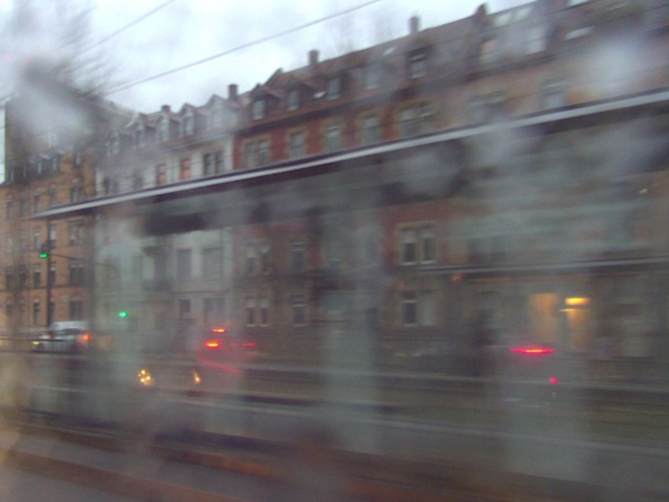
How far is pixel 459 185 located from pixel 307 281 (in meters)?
36.7

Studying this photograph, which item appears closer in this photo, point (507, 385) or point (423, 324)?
point (507, 385)

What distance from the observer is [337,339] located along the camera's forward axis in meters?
42.7

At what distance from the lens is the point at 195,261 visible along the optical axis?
48.8 m

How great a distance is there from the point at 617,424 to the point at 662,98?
6.16 ft

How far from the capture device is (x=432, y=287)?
1565 inches

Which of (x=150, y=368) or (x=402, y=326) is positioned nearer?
(x=150, y=368)

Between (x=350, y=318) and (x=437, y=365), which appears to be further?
(x=350, y=318)

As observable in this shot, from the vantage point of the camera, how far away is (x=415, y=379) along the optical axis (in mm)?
14994

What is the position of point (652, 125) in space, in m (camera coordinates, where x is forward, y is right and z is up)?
(4.50, 1.83, 0.70)

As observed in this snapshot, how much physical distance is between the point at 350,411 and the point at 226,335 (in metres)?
5.95

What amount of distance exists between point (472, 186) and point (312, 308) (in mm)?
37224

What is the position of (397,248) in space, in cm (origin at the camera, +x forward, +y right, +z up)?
(4106, 350, 6)

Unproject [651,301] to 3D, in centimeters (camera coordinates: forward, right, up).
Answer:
(436, 180, -31)

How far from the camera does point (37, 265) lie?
59.0 metres

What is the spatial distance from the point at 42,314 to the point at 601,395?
60.8 m

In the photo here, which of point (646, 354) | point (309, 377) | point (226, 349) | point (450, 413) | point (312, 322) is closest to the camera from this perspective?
point (646, 354)

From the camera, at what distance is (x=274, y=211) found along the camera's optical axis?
768 cm

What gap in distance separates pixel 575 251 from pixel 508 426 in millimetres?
27565

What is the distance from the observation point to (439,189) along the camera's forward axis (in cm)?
669

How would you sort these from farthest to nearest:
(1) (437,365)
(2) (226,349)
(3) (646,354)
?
(1) (437,365) > (2) (226,349) > (3) (646,354)

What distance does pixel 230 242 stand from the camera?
6128 mm

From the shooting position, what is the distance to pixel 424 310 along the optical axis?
131ft
